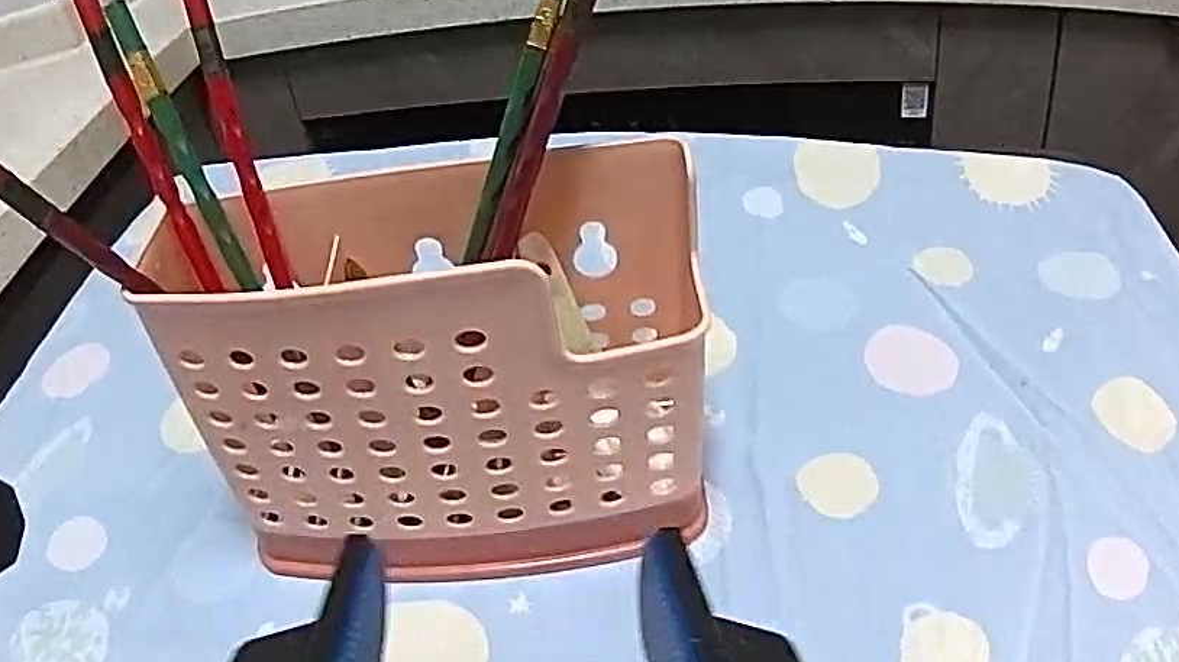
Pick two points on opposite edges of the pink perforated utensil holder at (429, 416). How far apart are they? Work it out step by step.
Physical size ≈ 17.8 cm
Edge pixels: (187, 409), (705, 338)
Size in the image = √((705 − 187)² + (409 − 338)²) = 523 px
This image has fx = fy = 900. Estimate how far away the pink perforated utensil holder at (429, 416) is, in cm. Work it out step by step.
Distance from the camera = focal length × physical size ÷ size in the image = 900 × 17.8 ÷ 523 = 30.6 cm
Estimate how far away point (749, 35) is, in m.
0.717
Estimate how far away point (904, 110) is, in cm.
74.5
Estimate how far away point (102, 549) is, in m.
0.375
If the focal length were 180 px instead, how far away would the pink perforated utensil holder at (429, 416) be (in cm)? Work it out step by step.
Distance from the camera = focal length × physical size ÷ size in the image = 180 × 17.8 ÷ 523 = 6.1 cm
